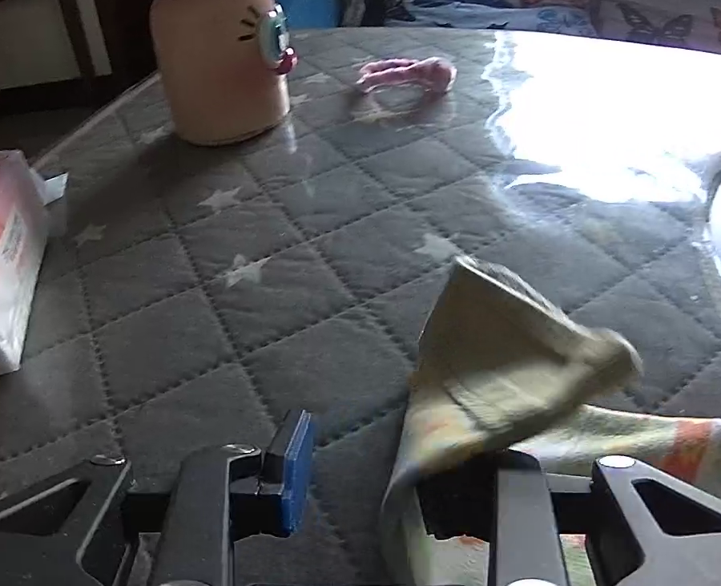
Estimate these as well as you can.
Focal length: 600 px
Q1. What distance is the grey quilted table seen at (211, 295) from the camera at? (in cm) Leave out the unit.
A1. 25.5

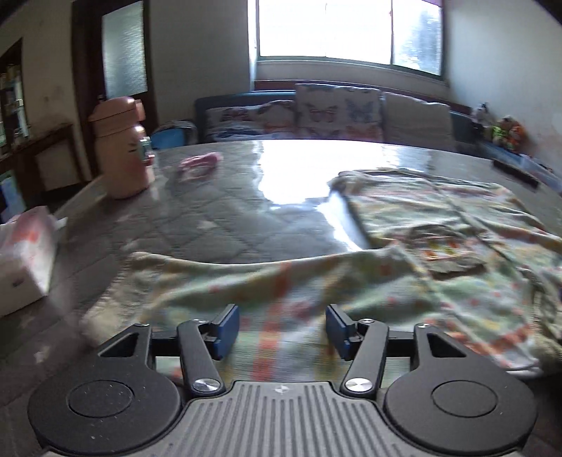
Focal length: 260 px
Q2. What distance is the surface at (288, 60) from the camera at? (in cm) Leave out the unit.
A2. 202.6

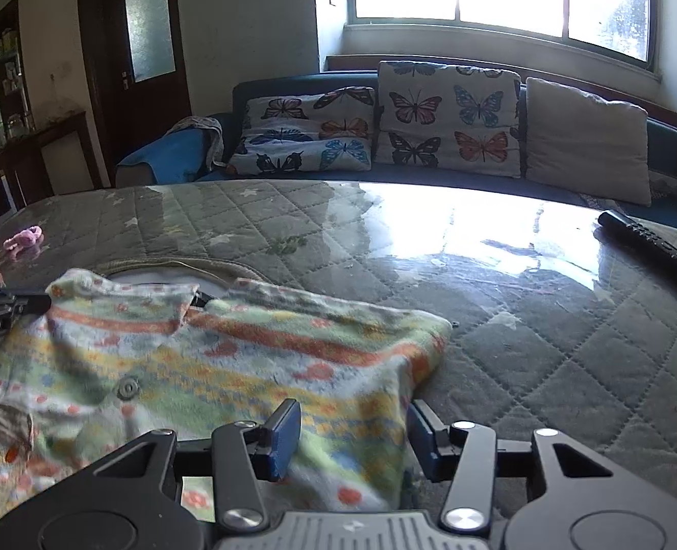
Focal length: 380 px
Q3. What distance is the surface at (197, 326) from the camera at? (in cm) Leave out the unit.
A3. 23.8

